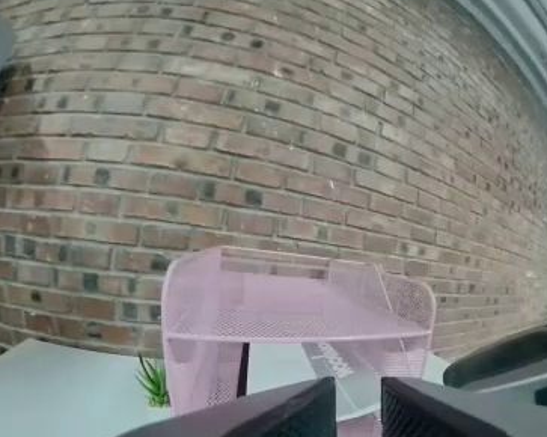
- true distance pixel 365,400 to the organizer located at 290,309: 120 mm
- spatial distance pixel 534,281 to the small green plant located at 151,380: 1847 mm
- Distance (pixel 178,140, pixel 495,88): 1399 mm
